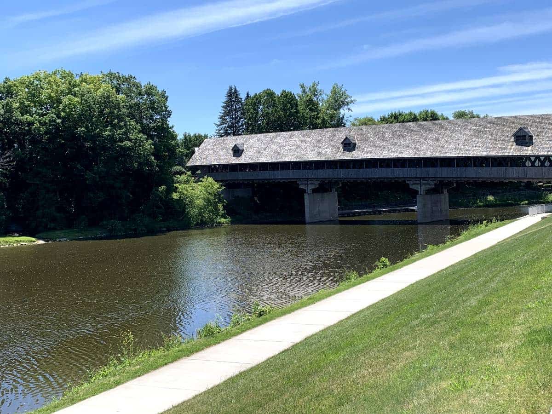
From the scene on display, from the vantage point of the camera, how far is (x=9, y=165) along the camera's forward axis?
47.6 m

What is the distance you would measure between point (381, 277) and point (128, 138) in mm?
36653

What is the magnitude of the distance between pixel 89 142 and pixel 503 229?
36.1 metres

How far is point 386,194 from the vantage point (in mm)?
71375

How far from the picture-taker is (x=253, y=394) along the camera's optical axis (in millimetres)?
9148

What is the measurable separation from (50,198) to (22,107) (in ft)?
28.8

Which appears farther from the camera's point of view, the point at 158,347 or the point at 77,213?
the point at 77,213

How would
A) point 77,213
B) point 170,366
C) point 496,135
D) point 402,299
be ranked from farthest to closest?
point 77,213 → point 496,135 → point 402,299 → point 170,366

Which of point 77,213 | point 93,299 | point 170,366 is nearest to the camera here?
point 170,366

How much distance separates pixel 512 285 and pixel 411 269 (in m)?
12.1

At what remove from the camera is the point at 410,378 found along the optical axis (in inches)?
296

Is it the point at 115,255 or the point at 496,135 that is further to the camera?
the point at 496,135

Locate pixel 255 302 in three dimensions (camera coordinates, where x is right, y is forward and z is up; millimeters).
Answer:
(-726, 18812, -3325)

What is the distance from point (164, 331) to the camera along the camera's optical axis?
58.9 ft

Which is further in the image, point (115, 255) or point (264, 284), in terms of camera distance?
point (115, 255)

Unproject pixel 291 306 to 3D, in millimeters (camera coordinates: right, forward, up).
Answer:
(509, 17938, -3292)

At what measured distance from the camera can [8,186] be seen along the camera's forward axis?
166 ft

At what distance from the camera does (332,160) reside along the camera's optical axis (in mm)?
52312

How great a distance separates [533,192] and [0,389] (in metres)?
65.3

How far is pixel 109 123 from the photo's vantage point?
51.8m

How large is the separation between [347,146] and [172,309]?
34.5 metres

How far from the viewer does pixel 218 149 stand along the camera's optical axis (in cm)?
6312

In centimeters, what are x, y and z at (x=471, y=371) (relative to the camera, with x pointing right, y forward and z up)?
(252, 700, -213)
